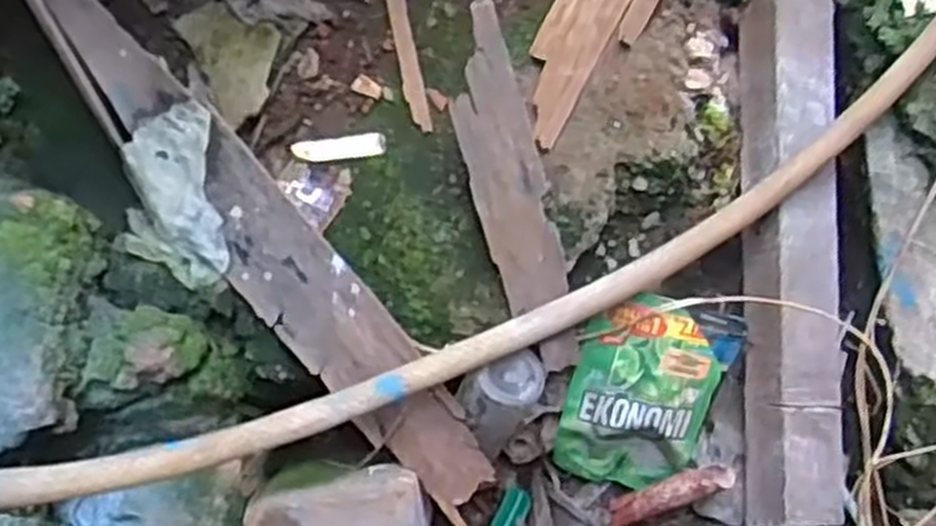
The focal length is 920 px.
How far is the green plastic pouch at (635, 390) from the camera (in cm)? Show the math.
Edge pixels: (667, 297), (594, 481)
Physical span ≈ 13.9 cm
Span in pixels = √((667 − 594)² + (481 − 297)²) = 198 px
Depth = focal length × physical span / span in pixels = 920 × 13.9 / 198 = 64.6 cm
